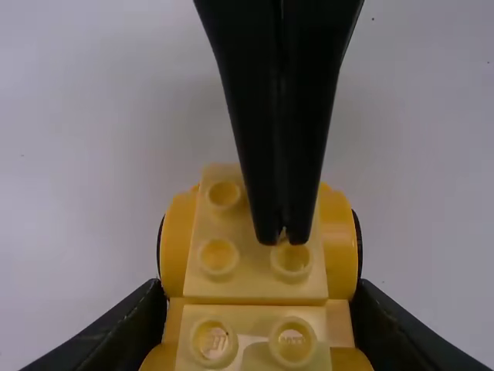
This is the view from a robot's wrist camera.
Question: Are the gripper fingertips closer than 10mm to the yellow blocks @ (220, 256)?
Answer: No

